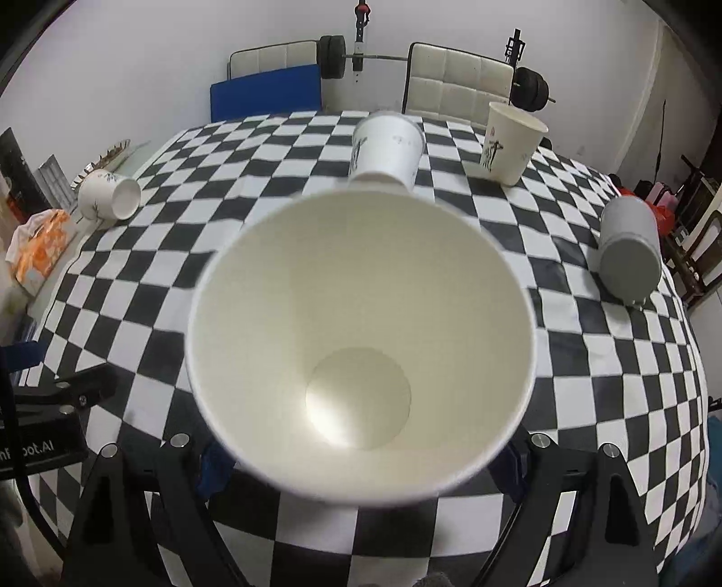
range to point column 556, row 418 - 14.7 cm
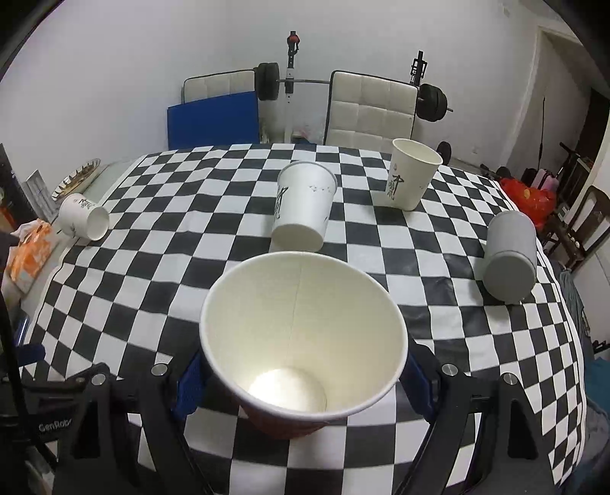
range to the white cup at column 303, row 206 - 22.9 cm
